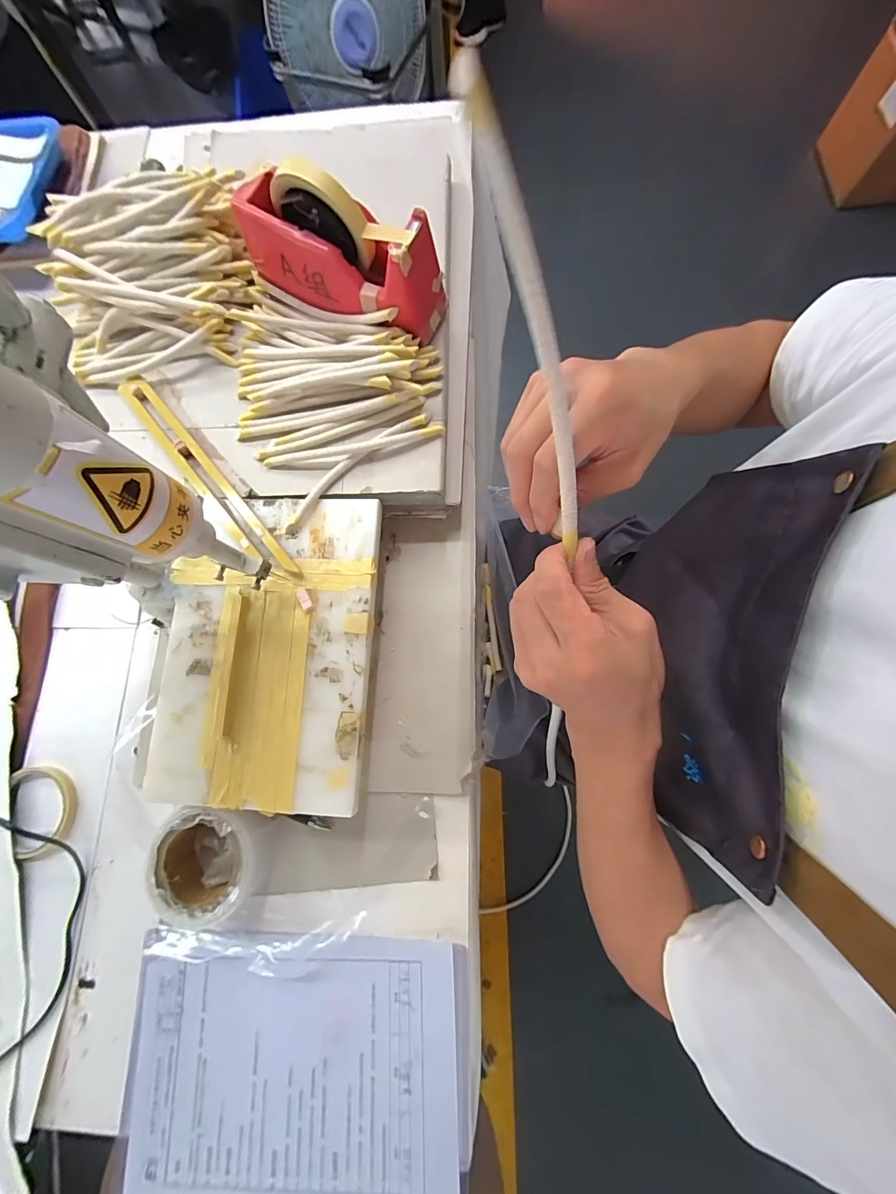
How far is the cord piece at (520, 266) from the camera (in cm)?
19.2
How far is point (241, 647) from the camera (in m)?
0.389
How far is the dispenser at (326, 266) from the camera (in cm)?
40.8
